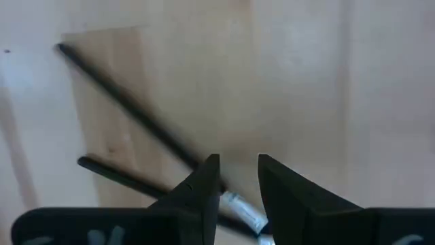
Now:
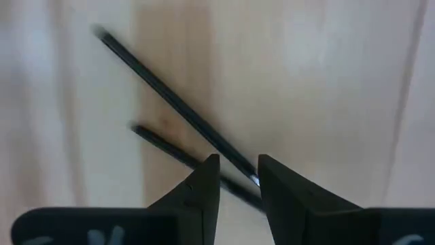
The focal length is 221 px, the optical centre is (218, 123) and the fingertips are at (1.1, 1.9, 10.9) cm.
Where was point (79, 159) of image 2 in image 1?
[33, 196]
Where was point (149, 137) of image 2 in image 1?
[98, 169]
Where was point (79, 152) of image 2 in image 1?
[31, 189]
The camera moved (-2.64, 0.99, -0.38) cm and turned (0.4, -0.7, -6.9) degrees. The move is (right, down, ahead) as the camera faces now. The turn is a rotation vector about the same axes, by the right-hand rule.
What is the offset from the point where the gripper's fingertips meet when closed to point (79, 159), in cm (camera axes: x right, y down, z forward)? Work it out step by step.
Match in image 1: (33, 196)
Lens distortion: small
Corrected for the turn = (33, 196) rotated by (-0.4, 0.7, 6.9) degrees = (30, 175)
Parallax in x = 30 − 79 = -49 px
Pixels from centre = 30 − 218 = -188 px
Depth = (focal length × move right − pixels from centre × move ahead) ÷ parallax = (221 × (-2.64) − (-188) × (-0.38)) ÷ (-49) = (-583.44 − 71.44) ÷ (-49) = -654.88 ÷ (-49) = 13.4 cm
Right of the camera = (x − centre x) × depth ÷ focal length = (79 − 218) × 13.4 ÷ 221 = -8.4 cm
Down from the camera = (y − centre y) × depth ÷ focal length = (159 − 123) × 13.4 ÷ 221 = 2.2 cm
Offset = (right, down, depth) − fingertips = (-8.4, 2.2, 13.4) − (1.1, 1.9, 10.9) = (-9.5, 0.3, 2.5) cm
Would the fingertips close on that exact spot? no
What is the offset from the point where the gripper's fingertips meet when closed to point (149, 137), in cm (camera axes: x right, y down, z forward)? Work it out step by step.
Match in image 1: (98, 169)
Lens distortion: small
Corrected for the turn = (98, 169) rotated by (-0.4, 0.7, 6.9) degrees = (97, 156)
Parallax in x = 97 − 149 = -52 px
Pixels from centre = 97 − 218 = -121 px
Depth = (focal length × move right − pixels from centre × move ahead) ÷ parallax = (221 × (-2.64) − (-121) × (-0.38)) ÷ (-52) = (-583.44 − 45.98) ÷ (-52) = -629.42 ÷ (-52) = 12.1 cm
Right of the camera = (x − centre x) × depth ÷ focal length = (149 − 218) × 12.1 ÷ 221 = -3.8 cm
Down from the camera = (y − centre y) × depth ÷ focal length = (137 − 123) × 12.1 ÷ 221 = 0.8 cm
Offset = (right, down, depth) − fingertips = (-3.8, 0.8, 12.1) − (1.1, 1.9, 10.9) = (-4.9, -1.1, 1.2) cm
Would the fingertips close on that exact spot? maybe
